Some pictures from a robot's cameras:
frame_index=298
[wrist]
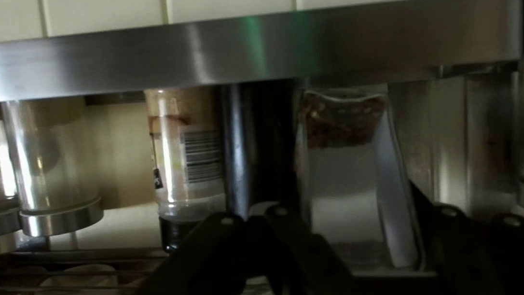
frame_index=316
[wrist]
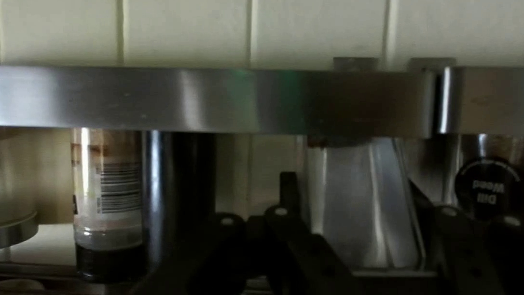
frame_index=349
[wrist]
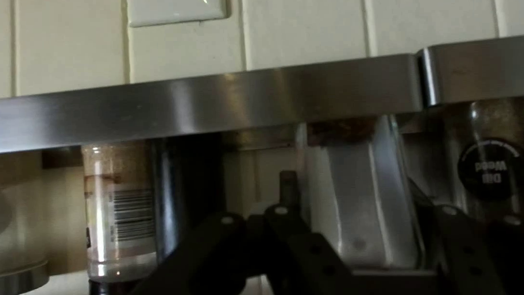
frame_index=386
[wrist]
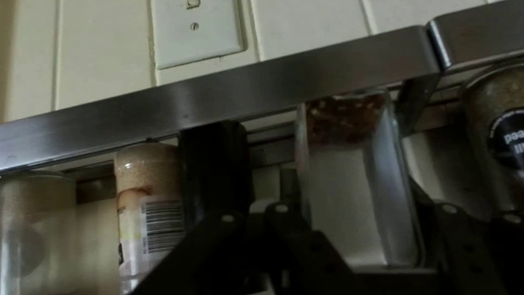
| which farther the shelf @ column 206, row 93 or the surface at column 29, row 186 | surface at column 29, row 186 |
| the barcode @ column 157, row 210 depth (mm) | 200 |
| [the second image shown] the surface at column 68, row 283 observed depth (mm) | 231 |
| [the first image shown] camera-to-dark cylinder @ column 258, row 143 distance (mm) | 172 |
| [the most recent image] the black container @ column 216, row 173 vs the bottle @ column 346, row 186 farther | black container |
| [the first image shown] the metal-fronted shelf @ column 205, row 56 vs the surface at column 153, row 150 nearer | metal-fronted shelf @ column 205, row 56 |
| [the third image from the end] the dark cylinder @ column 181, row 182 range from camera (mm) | 178 |
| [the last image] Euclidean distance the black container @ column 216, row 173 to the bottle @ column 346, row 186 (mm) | 69 |
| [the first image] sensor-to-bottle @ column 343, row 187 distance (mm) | 150 |
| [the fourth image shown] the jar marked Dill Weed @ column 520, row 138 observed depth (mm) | 175 |
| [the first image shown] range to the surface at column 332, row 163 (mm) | 153 |
